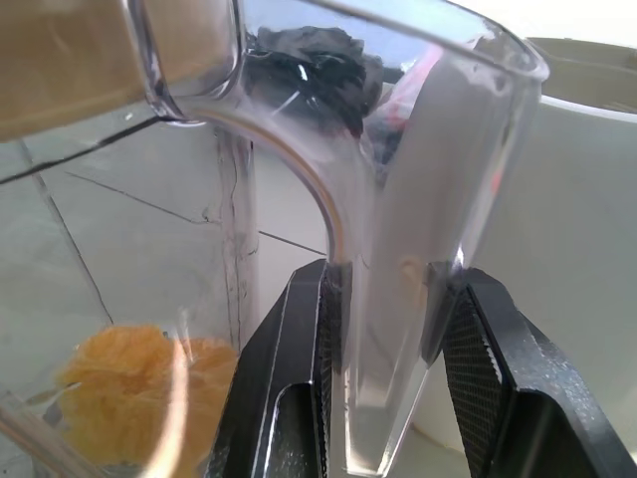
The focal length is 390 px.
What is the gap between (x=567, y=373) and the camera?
6.0 centimetres

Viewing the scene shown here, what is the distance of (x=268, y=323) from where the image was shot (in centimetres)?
6.9

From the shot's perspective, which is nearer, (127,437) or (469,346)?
(469,346)

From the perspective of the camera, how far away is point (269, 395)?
0.06m

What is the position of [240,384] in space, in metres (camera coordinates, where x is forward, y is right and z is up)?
(0.060, -0.011, -0.022)

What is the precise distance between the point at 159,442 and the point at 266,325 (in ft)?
0.27

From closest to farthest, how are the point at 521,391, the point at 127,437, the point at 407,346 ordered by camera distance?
the point at 521,391 → the point at 407,346 → the point at 127,437

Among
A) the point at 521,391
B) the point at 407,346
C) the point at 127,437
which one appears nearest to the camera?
the point at 521,391

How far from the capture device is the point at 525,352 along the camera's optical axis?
6.3 cm

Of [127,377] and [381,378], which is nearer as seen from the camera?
[381,378]

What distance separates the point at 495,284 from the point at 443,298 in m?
0.01

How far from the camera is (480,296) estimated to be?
2.87 inches

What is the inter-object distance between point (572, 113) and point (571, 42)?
101 mm

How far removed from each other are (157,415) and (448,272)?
0.10m

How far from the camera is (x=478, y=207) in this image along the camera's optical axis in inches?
3.17

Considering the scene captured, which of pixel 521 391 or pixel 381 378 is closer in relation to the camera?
pixel 521 391

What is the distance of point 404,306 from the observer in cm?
8.0

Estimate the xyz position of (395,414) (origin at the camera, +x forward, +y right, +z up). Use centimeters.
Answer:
(9.7, 2.1, -4.3)

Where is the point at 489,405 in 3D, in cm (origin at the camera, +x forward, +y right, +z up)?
(6.3, 2.9, -2.7)

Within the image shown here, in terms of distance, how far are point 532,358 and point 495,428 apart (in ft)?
0.04

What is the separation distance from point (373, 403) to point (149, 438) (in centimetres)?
7.5

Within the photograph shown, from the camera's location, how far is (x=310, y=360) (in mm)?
62

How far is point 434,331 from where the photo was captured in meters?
0.08
